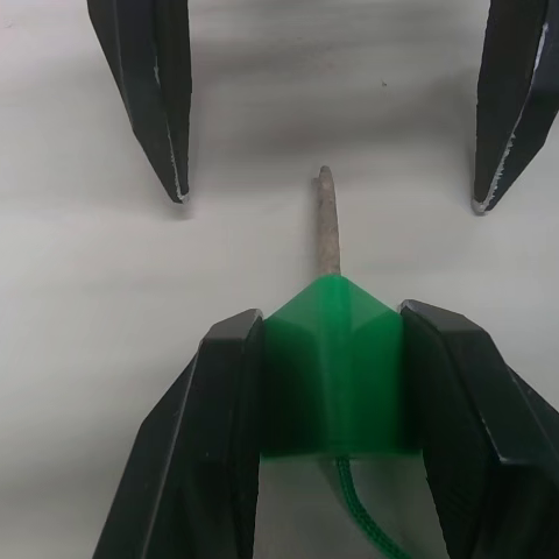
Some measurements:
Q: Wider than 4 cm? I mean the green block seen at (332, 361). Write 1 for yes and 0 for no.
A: 0
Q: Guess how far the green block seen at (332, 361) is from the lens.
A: about 0.076 m
